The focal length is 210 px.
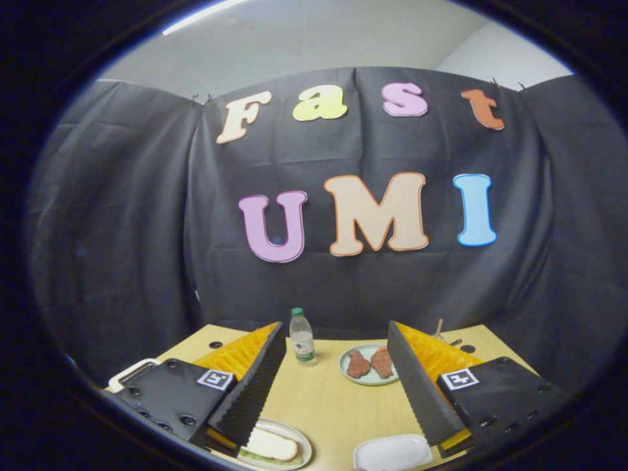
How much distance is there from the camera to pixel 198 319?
0.874 m

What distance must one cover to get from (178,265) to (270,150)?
70.8cm

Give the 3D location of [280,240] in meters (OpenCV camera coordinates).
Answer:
(-0.127, 0.020, 0.799)

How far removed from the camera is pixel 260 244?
823mm

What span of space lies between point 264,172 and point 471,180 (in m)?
0.780

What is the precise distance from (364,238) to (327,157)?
0.359 m

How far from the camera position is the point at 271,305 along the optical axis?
0.838 metres

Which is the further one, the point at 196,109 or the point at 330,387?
the point at 196,109

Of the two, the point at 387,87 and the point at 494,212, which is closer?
the point at 494,212

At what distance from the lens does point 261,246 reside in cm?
82.2

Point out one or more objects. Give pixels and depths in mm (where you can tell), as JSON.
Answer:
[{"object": "small water bottle", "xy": [302, 337]}, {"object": "oval plate", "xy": [302, 443]}, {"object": "white tray", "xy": [392, 451]}, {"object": "wooden table", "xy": [329, 399], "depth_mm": 367}, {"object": "round plate", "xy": [347, 360], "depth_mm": 522}]

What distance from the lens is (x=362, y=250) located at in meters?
0.725

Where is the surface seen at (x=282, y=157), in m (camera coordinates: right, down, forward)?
(-0.127, -0.343, 0.773)

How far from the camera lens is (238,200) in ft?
2.743

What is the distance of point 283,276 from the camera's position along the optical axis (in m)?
0.811

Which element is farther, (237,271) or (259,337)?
(237,271)

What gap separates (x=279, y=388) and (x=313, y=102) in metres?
1.128

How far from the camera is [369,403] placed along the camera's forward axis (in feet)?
1.092
